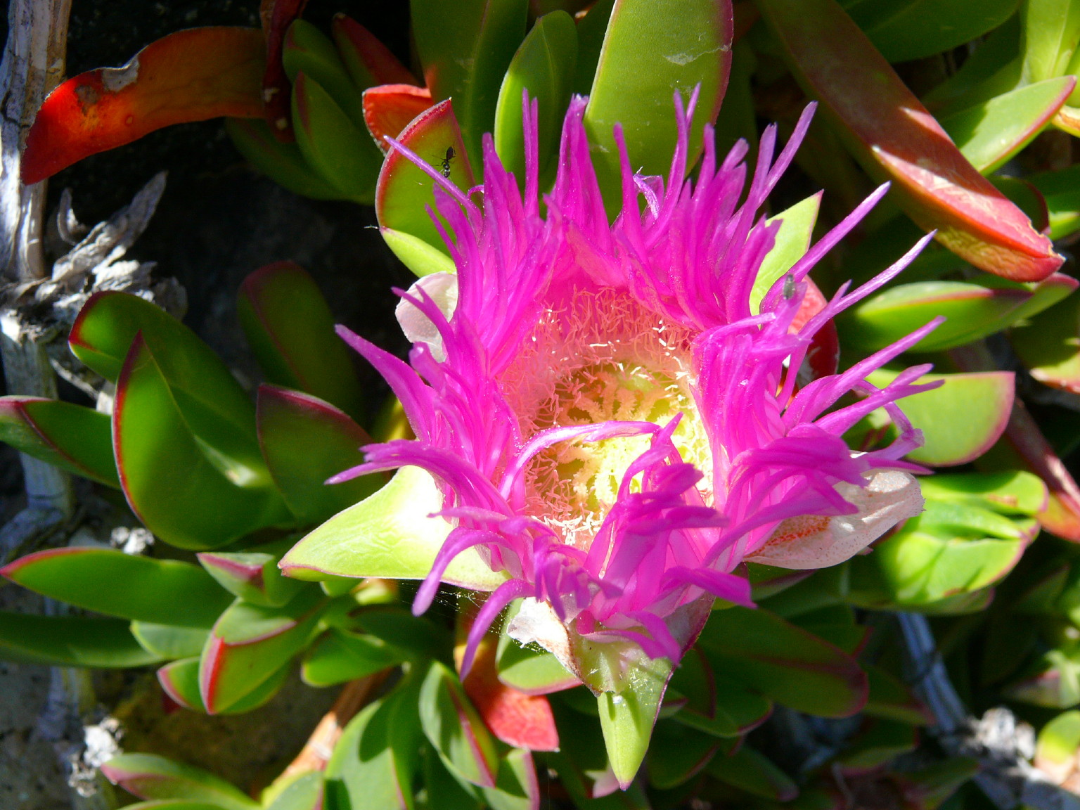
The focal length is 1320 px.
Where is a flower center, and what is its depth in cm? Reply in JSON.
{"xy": [593, 391], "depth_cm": 19.3}
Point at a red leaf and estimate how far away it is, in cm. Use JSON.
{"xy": [146, 96], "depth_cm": 18.9}
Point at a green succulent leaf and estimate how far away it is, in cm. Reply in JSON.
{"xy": [389, 538], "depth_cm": 15.8}
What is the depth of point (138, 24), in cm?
20.0
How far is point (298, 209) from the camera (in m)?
0.236
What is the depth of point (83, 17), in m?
0.194
